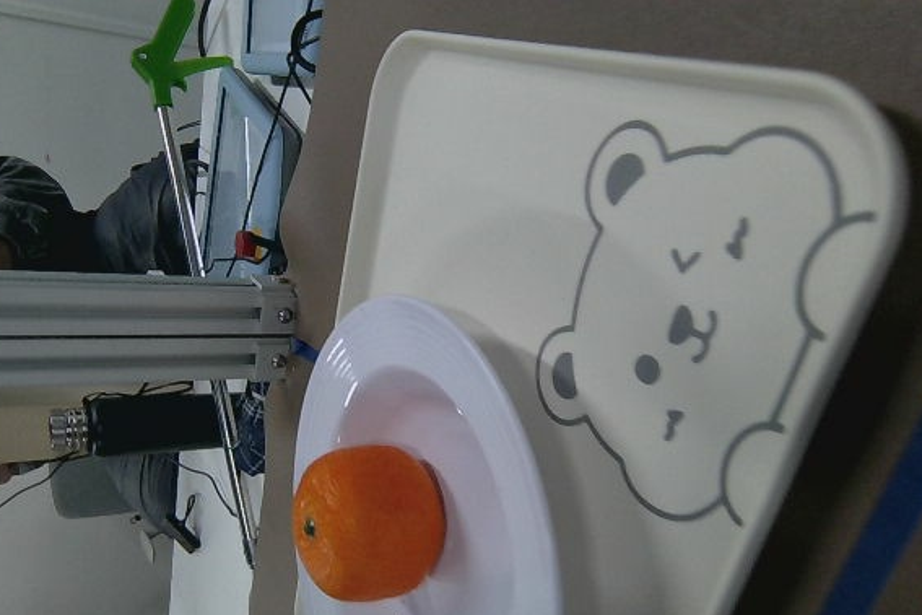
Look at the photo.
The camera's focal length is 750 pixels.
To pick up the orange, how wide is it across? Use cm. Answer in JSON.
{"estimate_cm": 6.8}
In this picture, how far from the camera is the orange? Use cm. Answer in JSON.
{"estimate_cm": 31.6}
